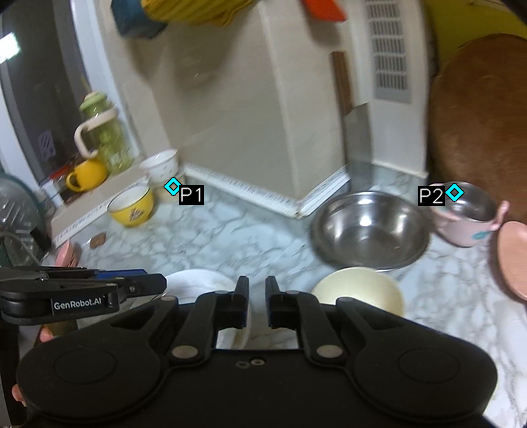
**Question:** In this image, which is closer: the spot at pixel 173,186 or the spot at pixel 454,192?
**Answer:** the spot at pixel 454,192

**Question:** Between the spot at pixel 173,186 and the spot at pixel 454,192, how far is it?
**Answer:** approx. 0.681 meters

